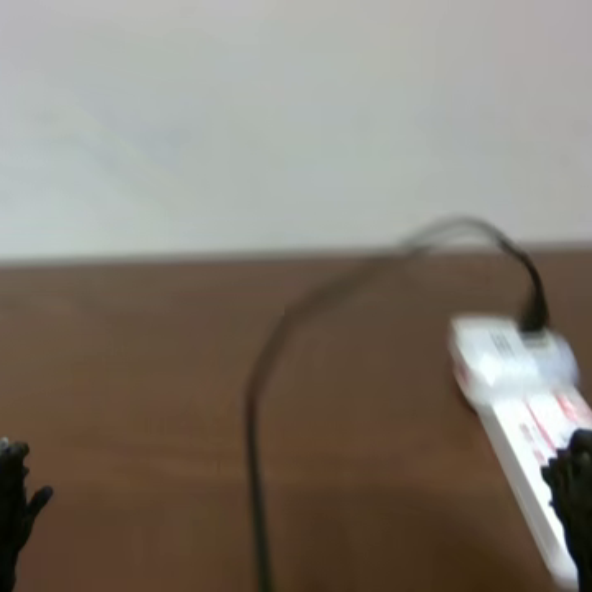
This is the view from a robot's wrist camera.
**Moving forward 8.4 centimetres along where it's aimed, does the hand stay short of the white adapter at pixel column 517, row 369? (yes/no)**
Yes.

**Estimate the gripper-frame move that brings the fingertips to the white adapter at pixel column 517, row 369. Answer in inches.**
The gripper should go 5.7 inches right, 4.3 inches down and 8.2 inches forward.

